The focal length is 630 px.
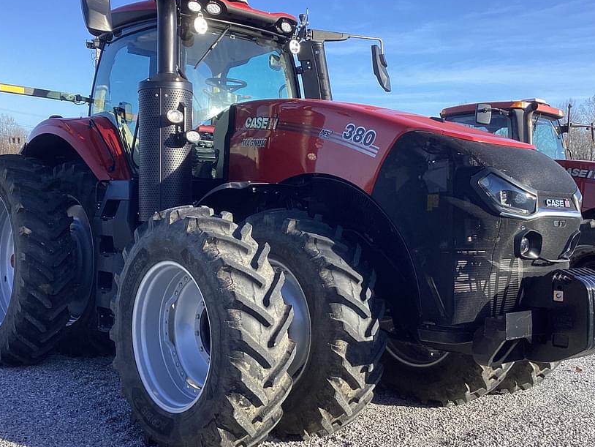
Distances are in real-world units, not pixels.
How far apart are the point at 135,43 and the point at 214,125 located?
3.33ft

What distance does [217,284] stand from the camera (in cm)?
276

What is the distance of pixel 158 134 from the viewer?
3.74 m

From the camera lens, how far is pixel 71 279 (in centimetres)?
446

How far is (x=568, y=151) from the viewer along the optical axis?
831 cm

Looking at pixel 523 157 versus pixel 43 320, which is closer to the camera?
pixel 523 157

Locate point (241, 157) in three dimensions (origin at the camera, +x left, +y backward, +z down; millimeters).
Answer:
(338, -3806, -397)

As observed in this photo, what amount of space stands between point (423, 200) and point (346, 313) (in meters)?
0.66

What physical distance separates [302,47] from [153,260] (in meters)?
2.36

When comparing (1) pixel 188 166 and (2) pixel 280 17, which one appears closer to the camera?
(1) pixel 188 166

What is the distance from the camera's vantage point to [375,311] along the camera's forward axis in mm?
3040

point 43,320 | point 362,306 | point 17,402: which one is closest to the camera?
point 362,306

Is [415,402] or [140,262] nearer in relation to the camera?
[140,262]

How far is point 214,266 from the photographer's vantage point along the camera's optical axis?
2.80 metres

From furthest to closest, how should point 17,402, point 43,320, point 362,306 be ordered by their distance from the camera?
1. point 43,320
2. point 17,402
3. point 362,306

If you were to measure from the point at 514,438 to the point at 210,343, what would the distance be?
1.70m

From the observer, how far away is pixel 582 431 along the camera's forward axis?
3.59 m

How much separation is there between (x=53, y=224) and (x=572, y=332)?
339 centimetres

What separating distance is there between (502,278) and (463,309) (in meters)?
0.24

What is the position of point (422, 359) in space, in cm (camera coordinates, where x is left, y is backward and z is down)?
(-75, -387, 82)

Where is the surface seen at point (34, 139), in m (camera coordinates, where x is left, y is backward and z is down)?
(2.14, -5.05, -0.69)

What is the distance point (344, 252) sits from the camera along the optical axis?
3087 millimetres

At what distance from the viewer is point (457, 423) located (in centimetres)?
360
